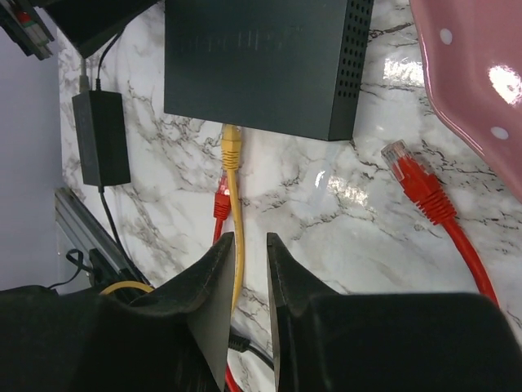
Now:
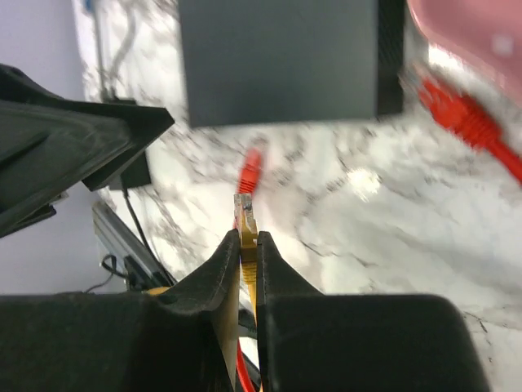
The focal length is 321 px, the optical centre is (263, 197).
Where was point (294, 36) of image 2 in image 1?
[309, 79]
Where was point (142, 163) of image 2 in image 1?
[123, 161]
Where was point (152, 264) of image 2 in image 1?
[122, 261]
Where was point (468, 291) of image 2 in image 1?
hidden
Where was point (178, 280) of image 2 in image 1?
[150, 281]
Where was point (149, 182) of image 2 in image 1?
[129, 180]
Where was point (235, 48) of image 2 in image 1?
[245, 75]
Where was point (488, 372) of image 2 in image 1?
on the gripper
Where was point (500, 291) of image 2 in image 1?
hidden
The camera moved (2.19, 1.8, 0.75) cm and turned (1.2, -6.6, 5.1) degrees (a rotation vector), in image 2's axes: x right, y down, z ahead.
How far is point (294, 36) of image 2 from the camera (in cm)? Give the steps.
Same point in image 1: (309, 79)
Lens distortion: small
With the camera's turn undone = (309, 79) rotated by (-1.2, 6.6, -5.1) degrees = (336, 79)
Shift in y = 79 - 36 = 43 px
Pixels from centre = 79 - 197 = -118 px
Depth = (focal length * move down - pixels from centre * move ahead) / shift = (321 * 1.8 - (-118) * 0.75) / 43 = (577.8 - (-88.5)) / 43 = 666.3 / 43 = 15.5 cm
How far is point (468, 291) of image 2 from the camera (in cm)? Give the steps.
Same point in image 1: hidden, so can't triangulate
Depth by eye ≈ 14.0 cm
